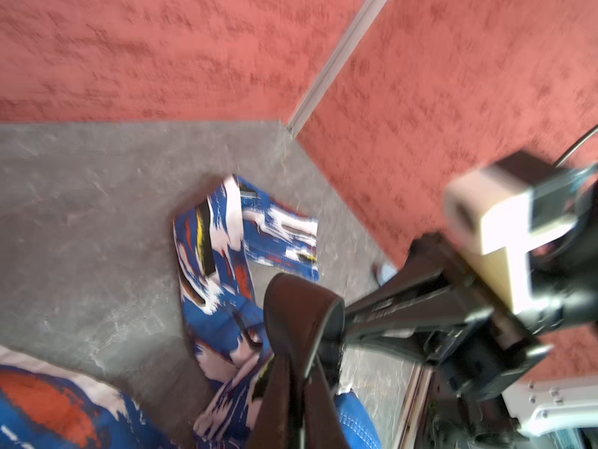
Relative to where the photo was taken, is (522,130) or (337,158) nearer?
(522,130)

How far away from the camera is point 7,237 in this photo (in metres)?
0.286

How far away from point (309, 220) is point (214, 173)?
23.6 cm

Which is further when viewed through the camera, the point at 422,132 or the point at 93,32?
the point at 422,132

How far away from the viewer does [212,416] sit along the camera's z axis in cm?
30.1

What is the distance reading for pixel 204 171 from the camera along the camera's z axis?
1.695 ft

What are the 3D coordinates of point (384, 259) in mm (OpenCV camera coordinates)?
(248, 96, 736)

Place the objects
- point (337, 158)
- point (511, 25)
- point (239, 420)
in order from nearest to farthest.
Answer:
point (239, 420)
point (511, 25)
point (337, 158)

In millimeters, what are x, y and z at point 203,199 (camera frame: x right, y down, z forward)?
(-182, -45, 478)

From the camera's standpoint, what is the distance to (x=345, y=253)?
64.0cm

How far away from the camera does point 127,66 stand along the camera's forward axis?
41.1cm

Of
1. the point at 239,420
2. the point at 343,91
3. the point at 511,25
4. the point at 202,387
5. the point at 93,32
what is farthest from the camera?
the point at 343,91

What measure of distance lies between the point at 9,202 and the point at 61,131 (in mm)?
139

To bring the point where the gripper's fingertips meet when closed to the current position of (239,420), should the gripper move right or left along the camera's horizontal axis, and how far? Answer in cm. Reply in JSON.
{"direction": "left", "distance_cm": 6.5}

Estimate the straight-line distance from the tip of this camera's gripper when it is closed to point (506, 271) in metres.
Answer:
0.141

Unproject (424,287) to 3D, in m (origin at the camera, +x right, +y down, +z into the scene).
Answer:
(0.098, 0.046, 0.199)

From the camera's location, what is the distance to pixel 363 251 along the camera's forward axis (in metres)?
0.697

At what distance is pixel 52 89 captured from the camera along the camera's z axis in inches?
14.53

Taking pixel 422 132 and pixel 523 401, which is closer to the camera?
pixel 523 401

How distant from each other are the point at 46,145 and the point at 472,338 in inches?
21.92

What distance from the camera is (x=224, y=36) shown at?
1.572 ft

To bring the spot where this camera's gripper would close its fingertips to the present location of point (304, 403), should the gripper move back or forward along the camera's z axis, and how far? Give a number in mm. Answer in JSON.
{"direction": "back", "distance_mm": 20}

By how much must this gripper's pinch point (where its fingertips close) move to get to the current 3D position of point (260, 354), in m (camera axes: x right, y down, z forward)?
(-0.050, 0.109, 0.235)

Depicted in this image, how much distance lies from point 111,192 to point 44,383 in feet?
0.807

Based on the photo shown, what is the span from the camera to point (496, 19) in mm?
538

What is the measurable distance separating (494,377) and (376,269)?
0.528 m

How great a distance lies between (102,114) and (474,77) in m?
0.781
